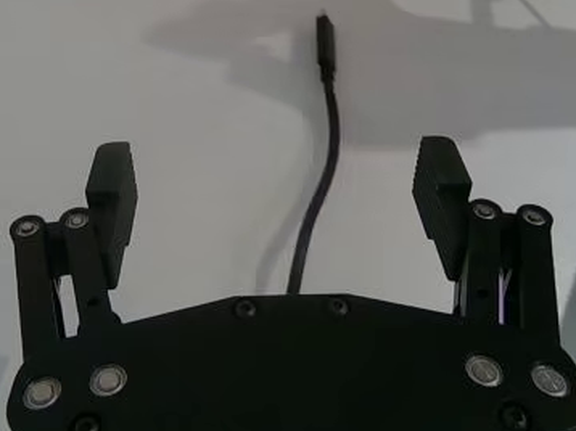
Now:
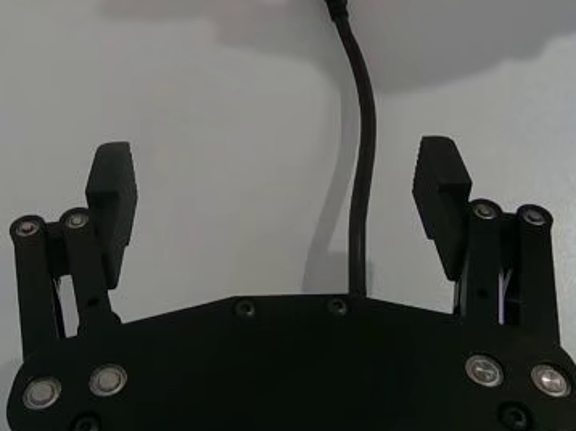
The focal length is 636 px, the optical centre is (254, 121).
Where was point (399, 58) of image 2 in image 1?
[367, 123]
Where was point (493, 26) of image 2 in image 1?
[446, 113]
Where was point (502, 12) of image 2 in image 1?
[456, 104]
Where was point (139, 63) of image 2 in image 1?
[162, 85]
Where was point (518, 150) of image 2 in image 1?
hidden
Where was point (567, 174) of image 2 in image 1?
hidden
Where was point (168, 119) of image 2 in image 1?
[176, 132]
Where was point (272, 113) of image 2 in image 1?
[259, 144]
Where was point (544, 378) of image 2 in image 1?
on the gripper
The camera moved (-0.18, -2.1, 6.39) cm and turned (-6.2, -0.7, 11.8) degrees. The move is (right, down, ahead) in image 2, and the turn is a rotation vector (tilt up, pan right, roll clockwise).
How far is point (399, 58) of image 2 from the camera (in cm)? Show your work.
Match in image 1: (367, 123)
Lens distortion: small
Without the rotation = (367, 123) rotated by (6.2, 0.7, -11.8) degrees = (367, 30)
Shift in x = 367 - 399 = -32 px
Pixels from centre = 367 - 254 = 113 px
Depth = (focal length * move right - pixels from centre * move ahead) / shift = (636 * (-0.18) - 113 * 6.39) / (-32) = (-114.48 - 722.07) / (-32) = -836.55 / (-32) = 26.1 cm
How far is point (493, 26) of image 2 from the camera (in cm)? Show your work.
Match in image 1: (446, 113)
Lens distortion: small
Without the rotation = (446, 113) rotated by (6.2, 0.7, -11.8) degrees = (444, 3)
Shift in x = 444 - 493 = -49 px
Pixels from centre = 444 - 254 = 190 px
Depth = (focal length * move right - pixels from centre * move ahead) / shift = (636 * (-0.18) - 190 * 6.39) / (-49) = (-114.48 - 1214.1) / (-49) = -1328.58 / (-49) = 27.1 cm
